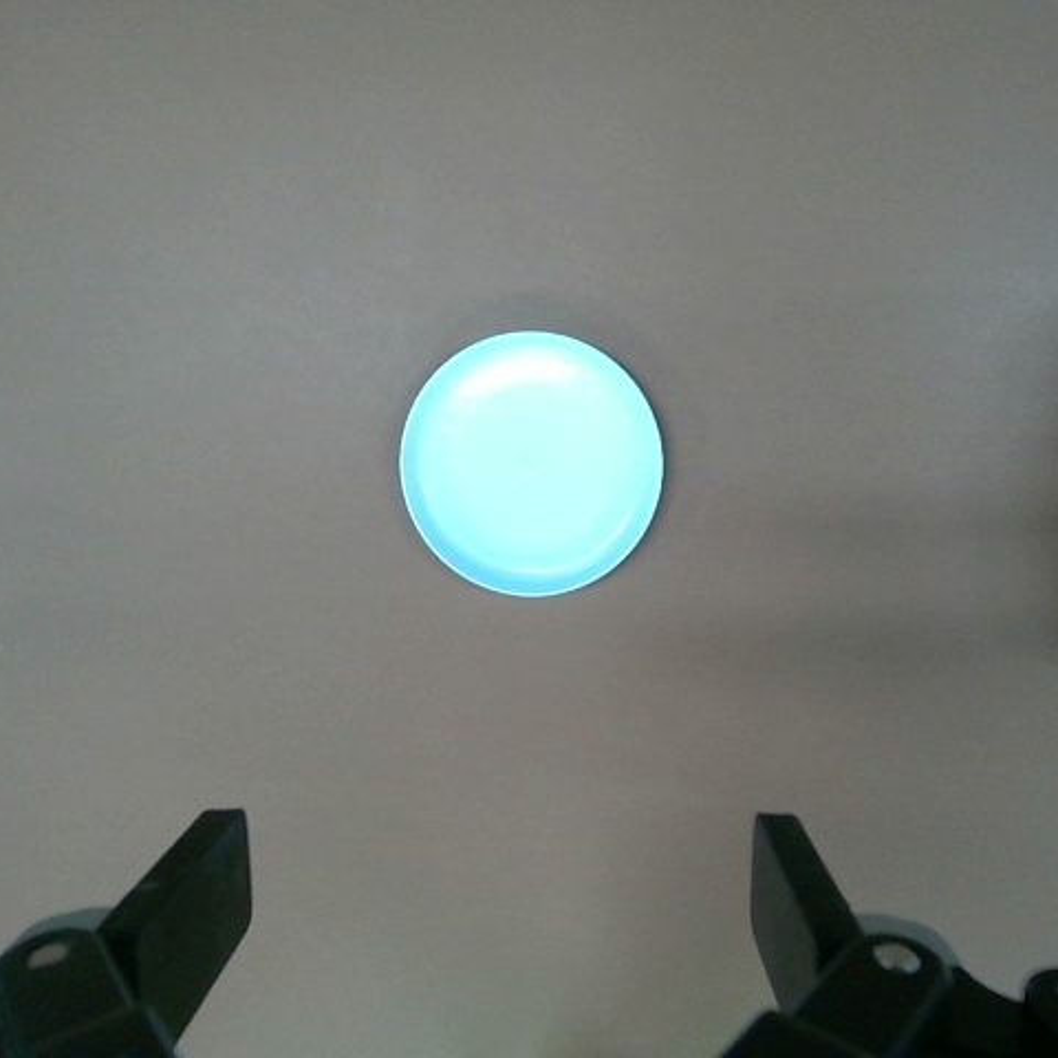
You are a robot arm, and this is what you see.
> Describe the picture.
A light blue plate sits on a plain grayish surface, with two dark gripper fingers at the bottom corners of the view.
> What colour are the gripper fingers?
The gripper fingers are black.
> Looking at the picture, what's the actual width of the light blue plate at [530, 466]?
about 18.7 centimeters
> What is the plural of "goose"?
Geese
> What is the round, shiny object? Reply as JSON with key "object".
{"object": "plate"}
